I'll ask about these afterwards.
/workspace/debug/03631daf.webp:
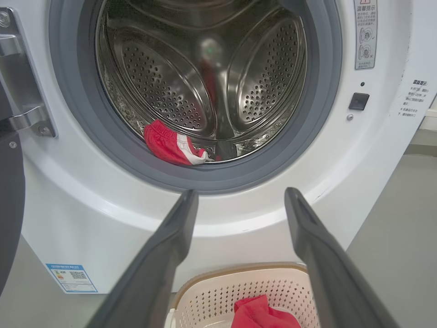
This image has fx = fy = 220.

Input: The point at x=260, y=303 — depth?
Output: About 43.9 cm
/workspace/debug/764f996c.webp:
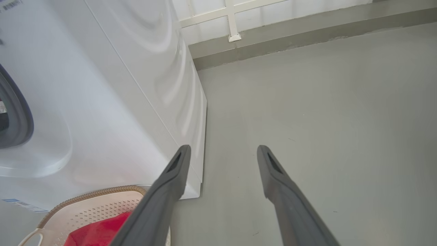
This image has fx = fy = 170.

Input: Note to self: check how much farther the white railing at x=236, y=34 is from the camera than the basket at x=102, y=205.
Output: About 54.8 cm
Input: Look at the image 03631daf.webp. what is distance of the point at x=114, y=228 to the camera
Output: About 37.3 cm
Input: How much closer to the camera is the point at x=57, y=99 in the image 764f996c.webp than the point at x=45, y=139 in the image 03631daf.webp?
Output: 9.5 cm
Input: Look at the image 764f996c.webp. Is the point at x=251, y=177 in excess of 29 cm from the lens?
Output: Yes
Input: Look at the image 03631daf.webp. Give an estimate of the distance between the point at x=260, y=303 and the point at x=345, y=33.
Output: About 47.2 cm
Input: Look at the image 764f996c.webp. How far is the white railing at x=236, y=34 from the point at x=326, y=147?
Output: About 75.4 cm
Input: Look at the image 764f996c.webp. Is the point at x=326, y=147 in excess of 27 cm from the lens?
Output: Yes
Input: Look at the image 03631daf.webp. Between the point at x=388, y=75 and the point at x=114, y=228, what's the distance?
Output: About 44.0 cm
